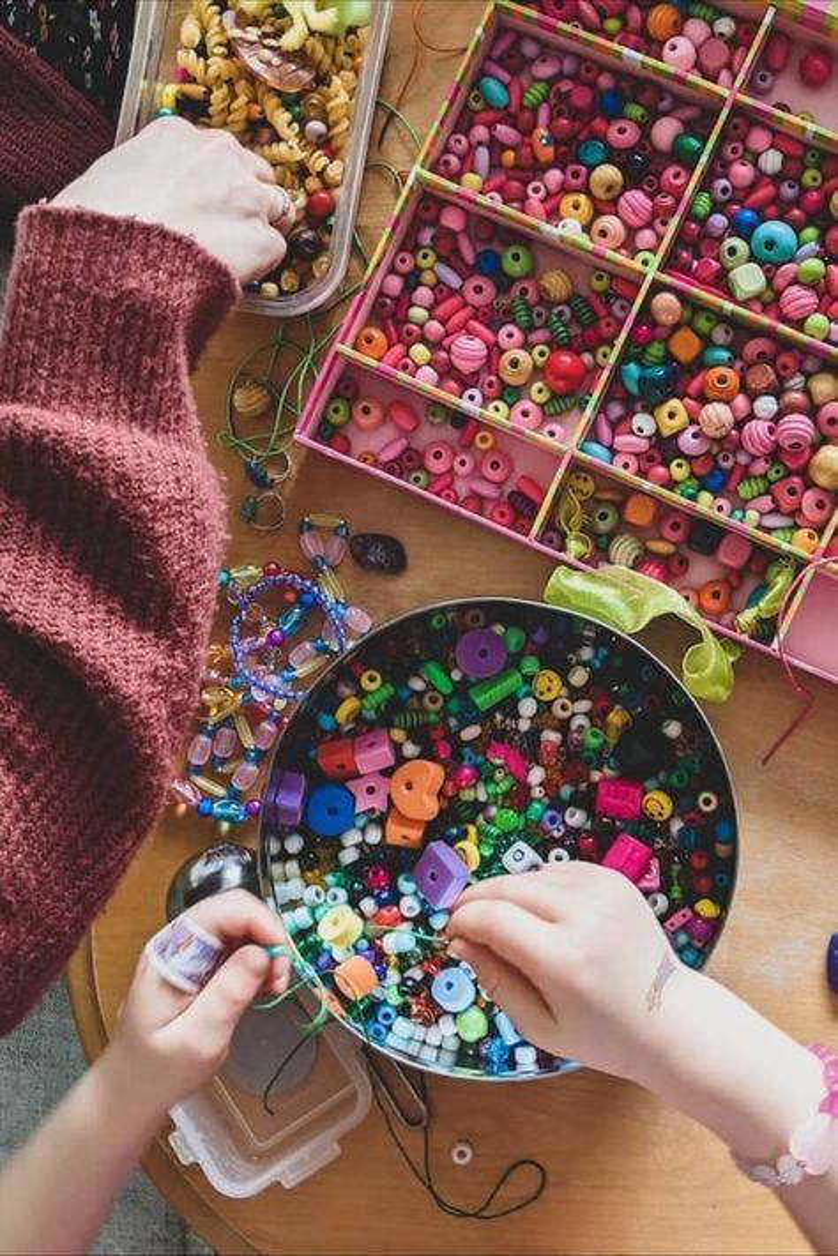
- Teleop here, how wide is the tray of mixed beads so I can set the jaws? Tell me briefly.
- Edge to edge, the tray of mixed beads spans 20.8 cm.
- 6 cm of clearance, enough for the green ribbon at [640, 610]? Write 1 for yes and 0 for no.
- 1
- Width across the clear plastic container at [294, 1103], please. Tell me briefly.
- Width-wise, the clear plastic container at [294, 1103] comes in at 8.7 cm.
- What distance separates the tray of mixed beads from the camera? Tell me briefly.
- From the viewpoint of this photo, the tray of mixed beads is 89.6 cm away.
- What's the depth to the green ribbon at [640, 610]? Tell me briefly.
- The green ribbon at [640, 610] lies at roughly 88.1 cm from the camera.
